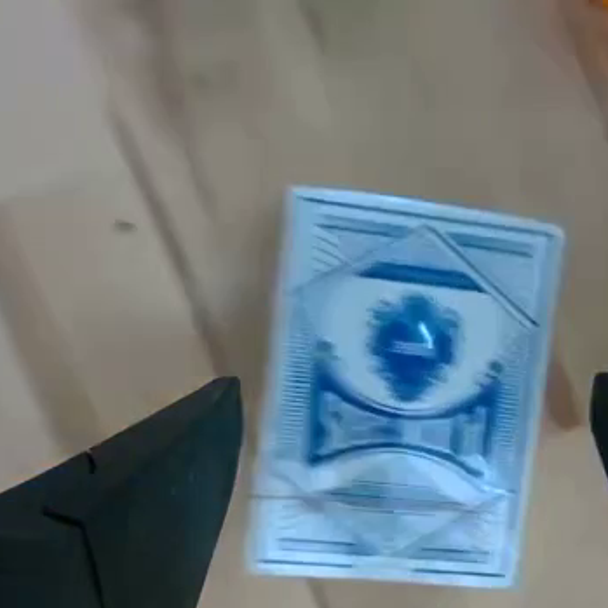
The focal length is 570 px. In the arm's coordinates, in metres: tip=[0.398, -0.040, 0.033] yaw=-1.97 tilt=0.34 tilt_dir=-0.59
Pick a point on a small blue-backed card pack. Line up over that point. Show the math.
Small blue-backed card pack: pixel (406, 410)
Spot straight below the gripper: (417, 389)
Gap right in the picture ≈ -0.003 m
Gap up in the picture ≈ -0.004 m
Picture right, in the arm's axes = (cos(yaw), sin(yaw)) = (cos(-1.97), sin(-1.97)) = (-0.389, -0.921)
Picture up, in the arm's axes = (-sin(yaw), cos(yaw)) = (0.921, -0.389)
Move = gap right × picture right + gap up × picture up = -0.003 × (-0.389, -0.921) + (-0.004) × (0.921, -0.389) = (-0.003, 0.004) m
Target = tip + move = (0.398, -0.040) + (-0.003, 0.004) = (0.395, -0.036) m
Length of the move = √((-0.003)² + 0.004²) = 0.005 m
Lined up before moving (within 0.02 m)? 0.005 < 0.02, so yes
